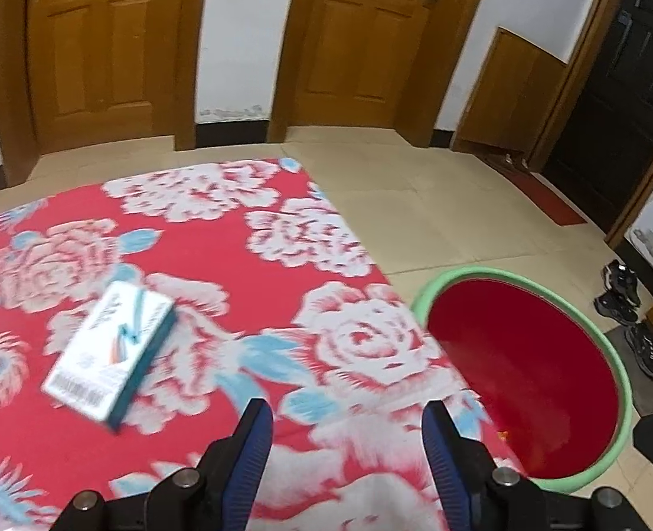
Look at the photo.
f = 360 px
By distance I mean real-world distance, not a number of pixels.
<question>How long would a straight line from the spot at pixel 234,368 to the spot at pixel 397,242 be?</question>
<answer>114.3 centimeters</answer>
<question>Between the spot at pixel 373,465 and the spot at pixel 397,242, which is further from where the shot was taken?</question>
<answer>the spot at pixel 397,242</answer>
<question>Not the pixel distance, the real one: how far is the spot at pixel 536,73 from the spot at pixel 283,420?</question>
<answer>253.8 centimeters</answer>
<question>Length of the straight line joining the spot at pixel 515,425 and the spot at pixel 180,195?</question>
<answer>51.1 centimeters</answer>
<question>camera-to-spot at pixel 180,195 minus camera-to-spot at pixel 283,420?</question>
<answer>14.6 centimeters</answer>
<question>Give the depth of the spot at pixel 515,425 relative to the camera.</question>
<answer>42.7 centimeters</answer>
<question>Compute the depth of the spot at pixel 536,73 in camera coordinates.</question>
<answer>183.3 centimeters</answer>
<question>how far away is the spot at pixel 234,368 from the camera in this shot</question>
<answer>20.4 centimeters</answer>
